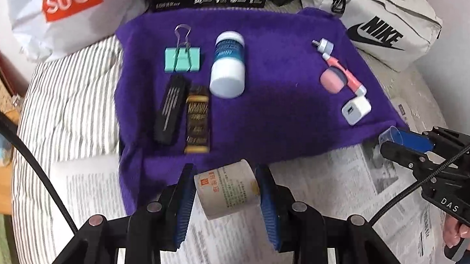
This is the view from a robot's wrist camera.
To push the small white bottle at pixel [228, 69] toward the white charger, should I put my hand on the left or right side of the small white bottle at pixel [228, 69], as seen from the camera?
[A] right
[B] left

B

Which way, right or left in the camera's view, would the small white bottle at pixel [228, 69] move if kicked on the side turned toward the white charger?
[A] right
[B] left

B

